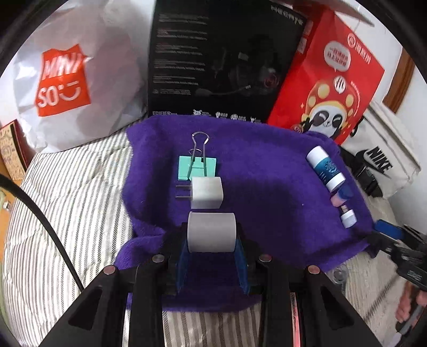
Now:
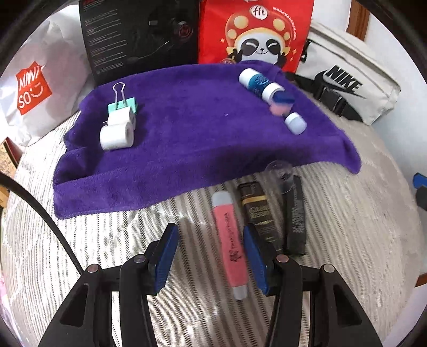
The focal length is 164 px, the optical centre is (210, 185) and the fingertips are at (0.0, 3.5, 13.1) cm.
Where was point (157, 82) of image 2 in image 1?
[233, 136]
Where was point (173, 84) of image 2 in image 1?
[248, 143]
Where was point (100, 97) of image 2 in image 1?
[161, 135]
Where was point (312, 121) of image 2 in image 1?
[357, 213]
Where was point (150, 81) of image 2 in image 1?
[227, 132]
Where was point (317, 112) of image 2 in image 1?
[363, 207]
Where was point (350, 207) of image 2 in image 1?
[366, 287]
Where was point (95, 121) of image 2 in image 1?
[161, 177]
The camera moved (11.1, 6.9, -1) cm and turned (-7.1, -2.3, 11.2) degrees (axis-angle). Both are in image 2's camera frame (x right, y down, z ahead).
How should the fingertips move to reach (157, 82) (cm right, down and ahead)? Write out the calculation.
Match in image 1: (233, 136)
Lens distortion: too large to triangulate
Depth by eye ≈ 22.2 cm
Right of the camera ≈ -8.7 cm
Down from the camera ≈ -17.0 cm
Offset = (right, down, depth) - fingertips = (-8.7, -17.0, 22.2) - (0.0, 3.5, 13.1) = (-8.7, -20.5, 9.1) cm
Is that point where the fingertips would close? no
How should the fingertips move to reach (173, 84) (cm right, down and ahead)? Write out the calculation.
Match in image 1: (248, 143)
Lens distortion: too large to triangulate
Depth by eye ≈ 23.0 cm
Right of the camera ≈ -6.2 cm
Down from the camera ≈ -16.8 cm
Offset = (right, down, depth) - fingertips = (-6.2, -16.8, 23.0) - (0.0, 3.5, 13.1) = (-6.2, -20.3, 9.9) cm
Is that point where the fingertips would close? no
